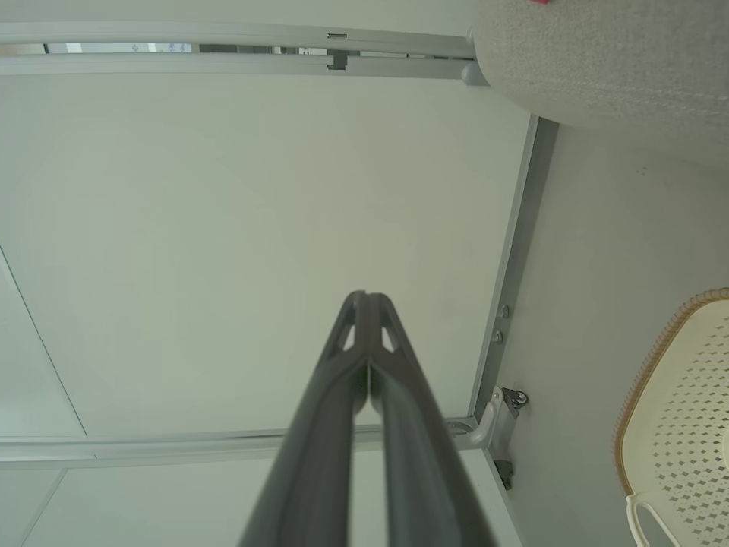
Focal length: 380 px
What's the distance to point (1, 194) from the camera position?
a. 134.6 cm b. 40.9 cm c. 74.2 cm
c.

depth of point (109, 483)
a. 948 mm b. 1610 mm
a.

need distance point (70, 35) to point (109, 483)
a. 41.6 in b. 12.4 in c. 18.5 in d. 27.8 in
a.

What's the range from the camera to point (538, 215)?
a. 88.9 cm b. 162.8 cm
a.

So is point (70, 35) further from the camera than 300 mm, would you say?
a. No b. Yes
b.

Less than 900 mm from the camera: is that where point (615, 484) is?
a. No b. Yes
b.

